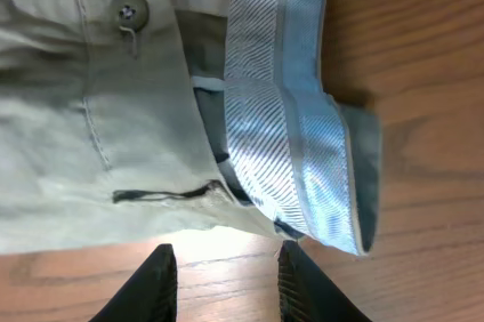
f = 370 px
How much does the wrist need to advance for the fingertips to be even with the cloth seen at (37, 131)?
~0.091 m

Is the fingertip distance to the button shorter than 0.05 m?
no

Is the cloth seen at (37, 131) sitting left or right of the fingertips?
left

